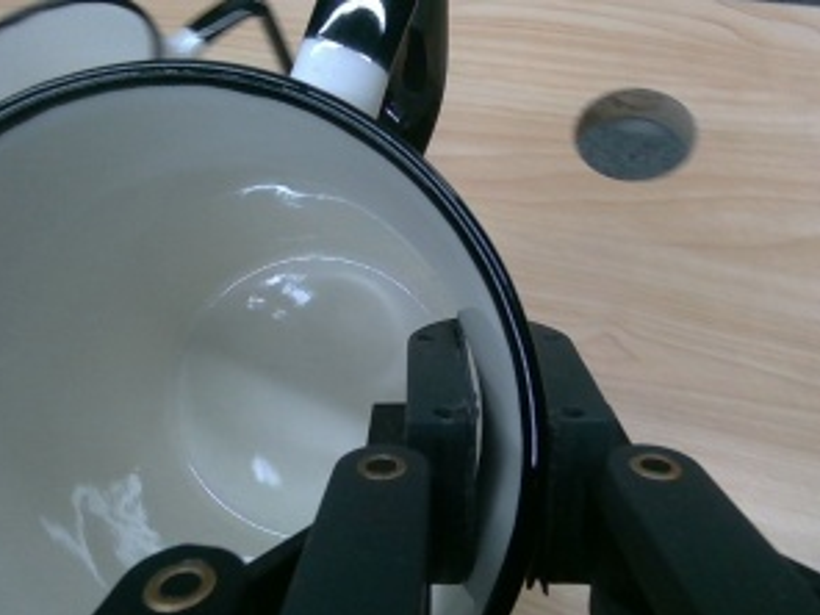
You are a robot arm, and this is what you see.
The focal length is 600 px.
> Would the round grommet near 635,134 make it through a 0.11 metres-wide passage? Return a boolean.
True
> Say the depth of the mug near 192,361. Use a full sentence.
The z-distance from the camera to the mug near 192,361 is 13.7 centimetres.
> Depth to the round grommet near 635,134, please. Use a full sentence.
From the lens, the round grommet near 635,134 is about 25.6 centimetres away.
